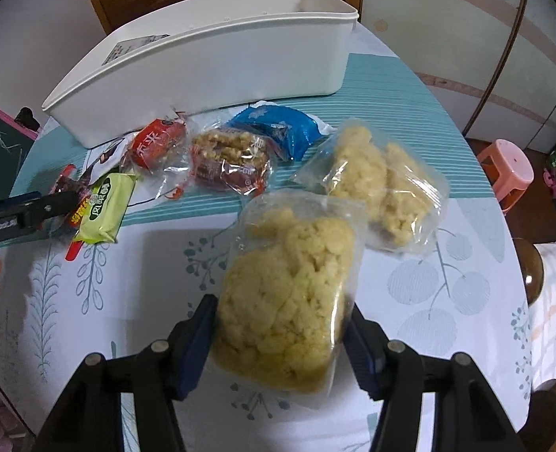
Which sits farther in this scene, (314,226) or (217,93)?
(217,93)

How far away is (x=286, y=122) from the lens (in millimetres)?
153

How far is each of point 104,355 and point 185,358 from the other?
0.363ft

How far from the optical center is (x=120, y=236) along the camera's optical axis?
0.155 m

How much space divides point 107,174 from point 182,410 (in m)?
0.183

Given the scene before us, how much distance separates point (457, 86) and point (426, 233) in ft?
3.736

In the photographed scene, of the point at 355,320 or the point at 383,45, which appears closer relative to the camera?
the point at 355,320

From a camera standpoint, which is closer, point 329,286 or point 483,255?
point 329,286

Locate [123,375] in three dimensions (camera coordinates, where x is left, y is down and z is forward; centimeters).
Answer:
(5.4, 5.1, 5.9)

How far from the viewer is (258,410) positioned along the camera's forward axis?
0.102m

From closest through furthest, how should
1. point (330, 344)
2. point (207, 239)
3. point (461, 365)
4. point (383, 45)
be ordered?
point (461, 365), point (330, 344), point (207, 239), point (383, 45)

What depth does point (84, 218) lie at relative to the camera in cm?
14.7

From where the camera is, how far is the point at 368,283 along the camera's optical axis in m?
0.128

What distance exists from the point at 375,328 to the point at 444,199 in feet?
0.305

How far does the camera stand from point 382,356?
0.068 meters

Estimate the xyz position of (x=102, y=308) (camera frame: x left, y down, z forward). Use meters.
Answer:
(0.126, 0.058, 0.132)

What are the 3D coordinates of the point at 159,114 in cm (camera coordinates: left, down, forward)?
(11.0, -10.6, 19.0)

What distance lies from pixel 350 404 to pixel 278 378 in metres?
0.054

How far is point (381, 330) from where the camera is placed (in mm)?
84

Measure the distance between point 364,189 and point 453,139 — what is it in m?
0.145

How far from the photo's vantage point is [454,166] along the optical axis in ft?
0.522

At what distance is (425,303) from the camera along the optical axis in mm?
119

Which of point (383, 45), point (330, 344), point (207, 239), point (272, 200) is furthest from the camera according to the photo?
point (383, 45)
